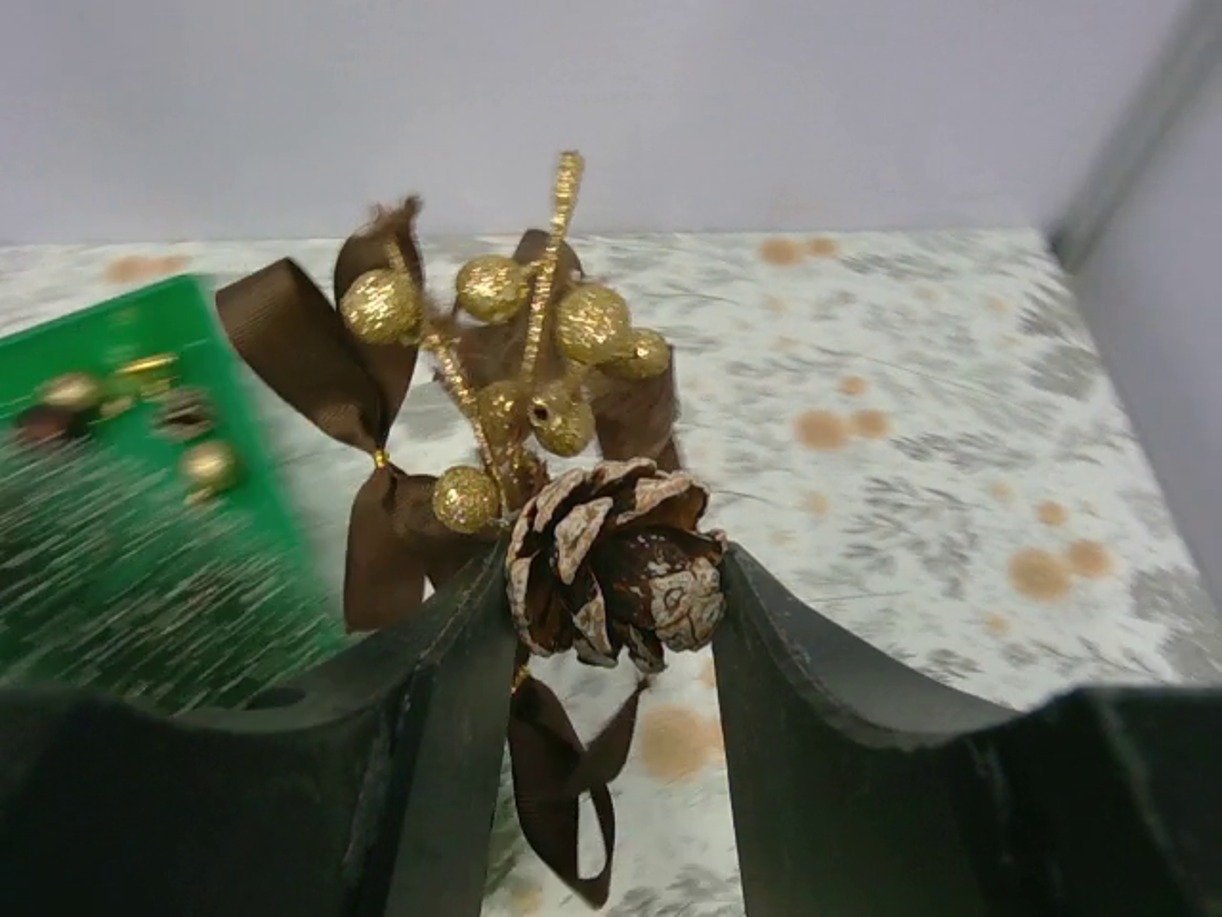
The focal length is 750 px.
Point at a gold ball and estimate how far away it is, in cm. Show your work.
Location: (489, 285)
Edge pixels: (457, 289), (527, 289)
Size in pixels = 527 - 457 = 70 px
True size ≈ 1.4 cm
Distance from the camera = focal length × true size / size in pixels = 750 × 1.4 / 70 = 15.0 cm
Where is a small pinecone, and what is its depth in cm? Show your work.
Location: (613, 568)
Edge pixels: (506, 565), (716, 565)
Size in pixels = 716 - 506 = 210 px
True size ≈ 3.4 cm
Distance from the camera = focal length × true size / size in pixels = 750 × 3.4 / 210 = 12.1 cm
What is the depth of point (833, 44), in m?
0.56
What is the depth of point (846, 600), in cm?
50.9
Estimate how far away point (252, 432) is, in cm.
52.1
